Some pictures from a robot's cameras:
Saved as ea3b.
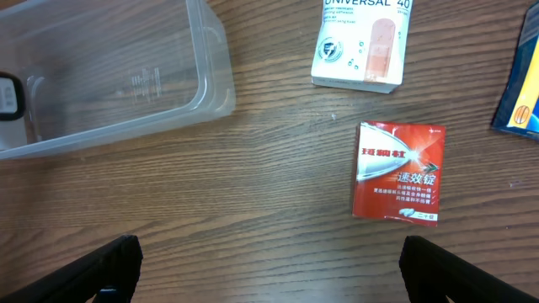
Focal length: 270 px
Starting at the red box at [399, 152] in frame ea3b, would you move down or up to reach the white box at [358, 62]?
up
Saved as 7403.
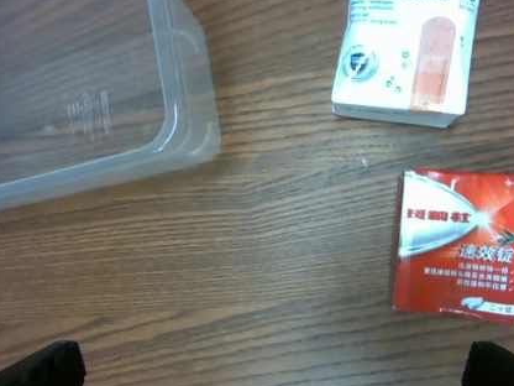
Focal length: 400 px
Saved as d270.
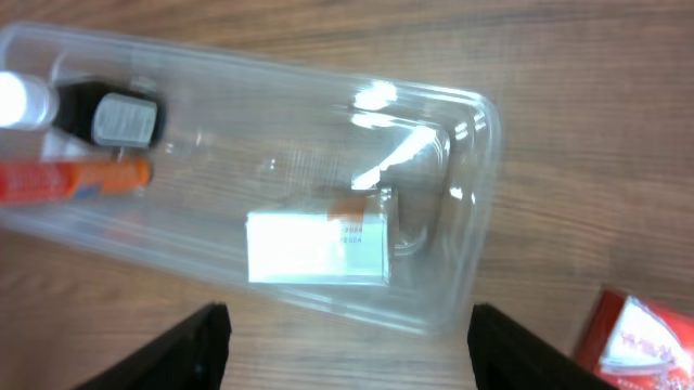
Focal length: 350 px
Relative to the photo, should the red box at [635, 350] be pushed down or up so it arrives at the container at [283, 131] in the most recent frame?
up
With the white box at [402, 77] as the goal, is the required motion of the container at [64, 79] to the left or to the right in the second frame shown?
right
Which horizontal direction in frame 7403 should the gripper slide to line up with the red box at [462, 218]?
right
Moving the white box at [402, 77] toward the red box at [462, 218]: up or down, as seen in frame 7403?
down
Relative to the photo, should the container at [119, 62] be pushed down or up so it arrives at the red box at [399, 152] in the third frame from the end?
down
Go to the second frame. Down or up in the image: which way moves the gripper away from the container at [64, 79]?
down
